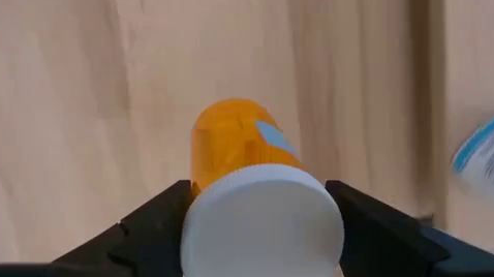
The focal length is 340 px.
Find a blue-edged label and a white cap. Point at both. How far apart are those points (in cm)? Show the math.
Blue-edged label: at (271, 133), depth ≈ 10.8 cm
White cap: at (261, 243), depth ≈ 8.5 cm
Gap across the image ≈ 2.8 cm
Depth gap = 10.8 - 8.5 = 2.3 cm
Total distance = sqrt(gap across the image^2 + depth gap^2) = sqrt(2.8^2 + 2.3^2) = 3.6 cm
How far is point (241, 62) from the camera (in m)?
0.22
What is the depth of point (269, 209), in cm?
8.2
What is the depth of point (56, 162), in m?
0.22
